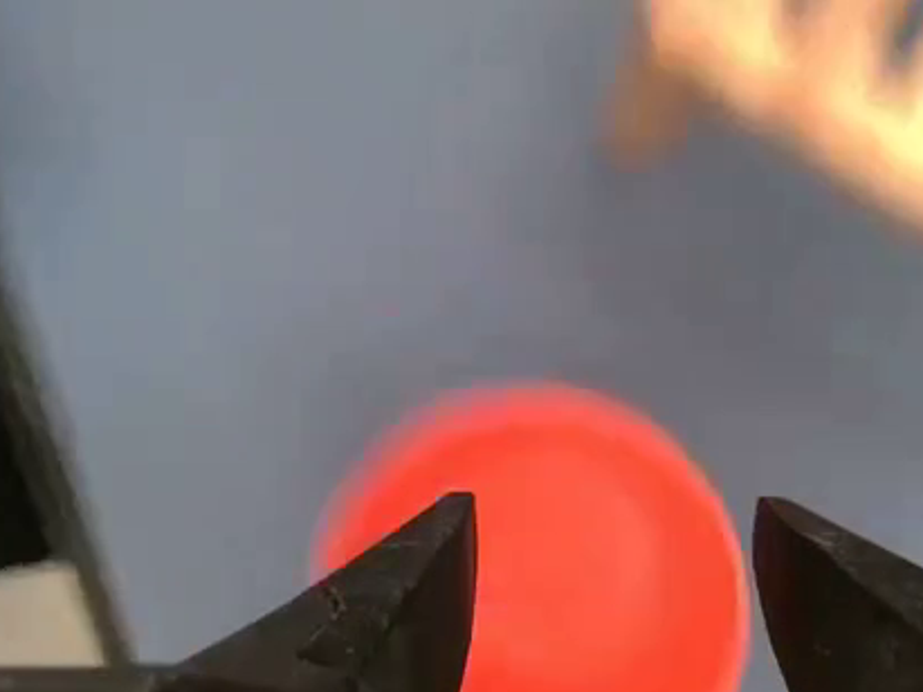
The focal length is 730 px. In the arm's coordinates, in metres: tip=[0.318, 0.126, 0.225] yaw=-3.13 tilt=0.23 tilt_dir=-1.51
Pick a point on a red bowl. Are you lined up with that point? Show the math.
Red bowl: pixel (611, 612)
Spot straight below the gripper: (577, 383)
Error right in the picture ≈ 0.016 m
Error up in the picture ≈ -0.099 m
Picture right, in the arm's axes = (cos(yaw), sin(yaw)) = (cos(-3.13), sin(-3.13)) = (-1.000, -0.012)
Picture up, in the arm's axes = (-sin(yaw), cos(yaw)) = (0.012, -1.000)
Move = error right * picture right + error up * picture up = 0.016 * (-1.000, -0.012) + (-0.099) * (0.012, -1.000) = (-0.017, 0.099) m
Target = tip + move = (0.318, 0.126) + (-0.017, 0.099) = (0.301, 0.225) m
Distance to move = sqrt((-0.017)^2 + 0.099^2) = 0.100 m
Lined up (within 0.02 m)? 0.100 >= 0.02, so no
